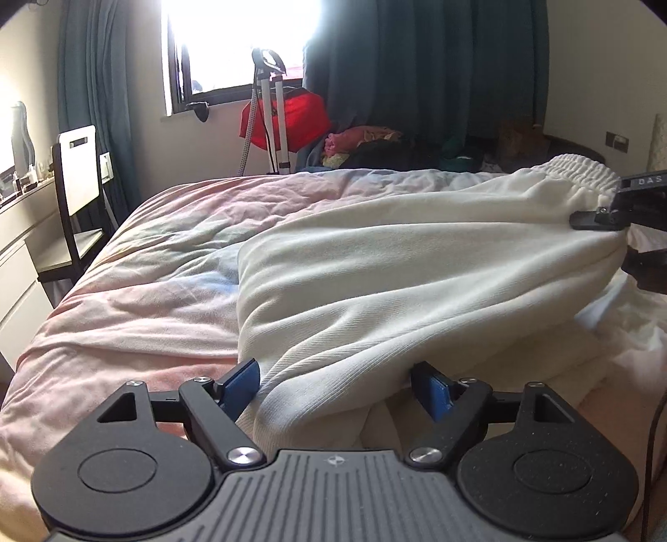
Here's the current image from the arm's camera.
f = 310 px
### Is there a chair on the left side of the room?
Yes, there is a chair on the left, next to a white desk or dresser.

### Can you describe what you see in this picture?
A black gripper with blue-tipped fingers is at a white piece of clothing above a bed with a pastel cover, while another gripper holds the cloth on the right, in a bedroom with dark curtains, a bright window and a red item in the background.

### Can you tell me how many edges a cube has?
12 edges

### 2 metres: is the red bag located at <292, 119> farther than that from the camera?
nope

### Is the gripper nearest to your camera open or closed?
Open, with its fingers apart

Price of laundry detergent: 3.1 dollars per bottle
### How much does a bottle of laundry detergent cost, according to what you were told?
A bottle of laundry detergent costs 3.1 dollars.

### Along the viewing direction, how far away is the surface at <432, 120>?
1.55 metres

